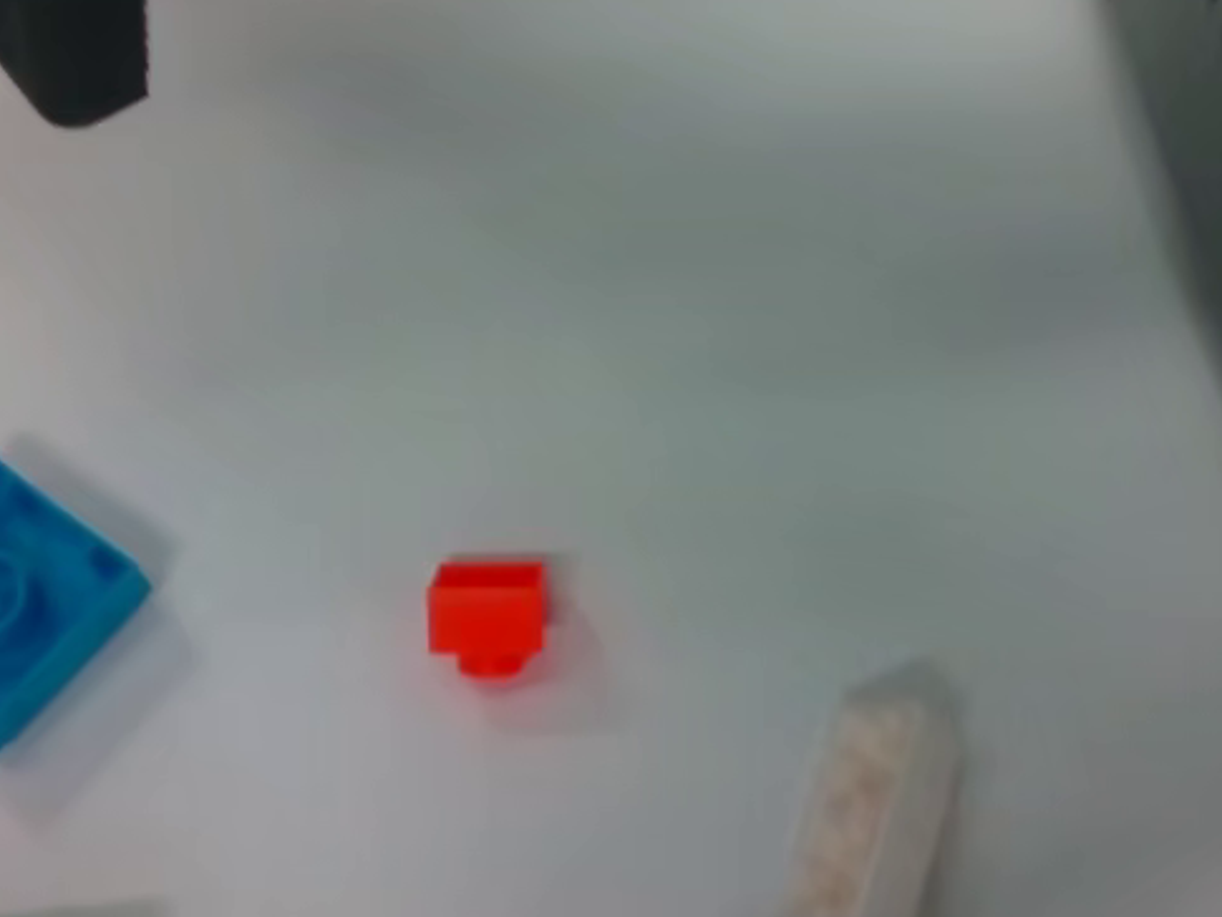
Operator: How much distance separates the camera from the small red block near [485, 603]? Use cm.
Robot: 21 cm
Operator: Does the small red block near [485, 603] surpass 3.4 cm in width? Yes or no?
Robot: no
